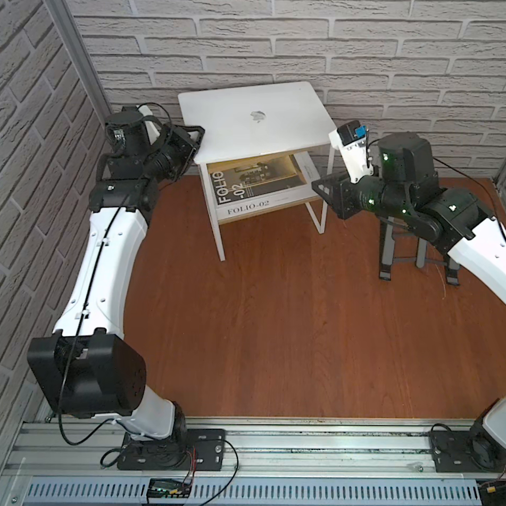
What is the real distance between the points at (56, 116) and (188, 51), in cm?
33.8
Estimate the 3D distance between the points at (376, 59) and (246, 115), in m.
0.39
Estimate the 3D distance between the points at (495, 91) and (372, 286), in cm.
61.8
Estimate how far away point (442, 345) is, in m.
0.90
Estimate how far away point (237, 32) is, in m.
0.91
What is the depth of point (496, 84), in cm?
101.8
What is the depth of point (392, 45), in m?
0.93
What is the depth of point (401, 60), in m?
0.97
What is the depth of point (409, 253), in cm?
103.4
